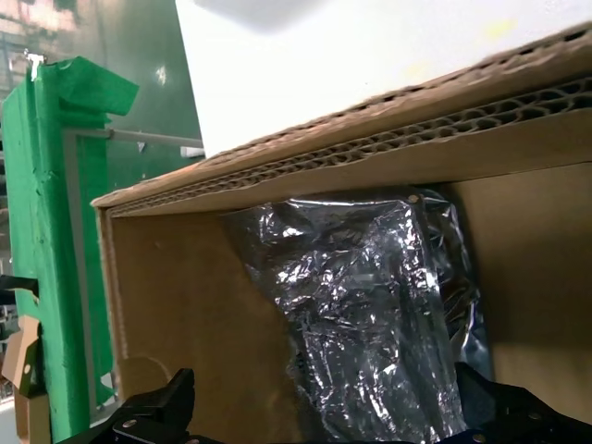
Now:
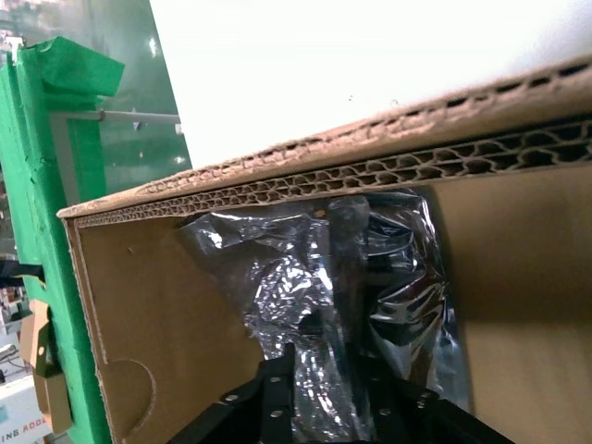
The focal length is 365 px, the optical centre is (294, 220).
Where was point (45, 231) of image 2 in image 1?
[45, 243]
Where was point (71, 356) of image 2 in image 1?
[59, 375]
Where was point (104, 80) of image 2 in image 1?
[118, 100]
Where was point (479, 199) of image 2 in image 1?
[507, 205]
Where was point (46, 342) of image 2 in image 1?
[33, 361]
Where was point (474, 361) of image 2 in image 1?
[500, 368]
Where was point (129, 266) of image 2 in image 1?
[155, 261]
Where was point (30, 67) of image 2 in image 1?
[48, 83]
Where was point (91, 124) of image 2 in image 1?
[99, 142]
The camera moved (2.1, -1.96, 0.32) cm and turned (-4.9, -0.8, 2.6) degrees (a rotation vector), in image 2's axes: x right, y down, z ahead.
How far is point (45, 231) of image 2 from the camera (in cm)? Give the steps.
Match in image 1: (45, 243)
Lens distortion: small
Without the rotation = (45, 243) rotated by (4.9, 0.8, -2.6) degrees = (54, 223)
Parallax in x = 54 - 45 = 9 px, too small to triangulate
Estimated depth ≈ 93.5 cm
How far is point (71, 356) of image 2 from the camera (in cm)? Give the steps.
Match in image 1: (59, 375)
Lens distortion: small
Without the rotation = (59, 375) rotated by (4.9, 0.8, -2.6) degrees = (80, 348)
Parallax in x = 80 - 71 = 9 px, too small to triangulate
Estimated depth ≈ 99.3 cm
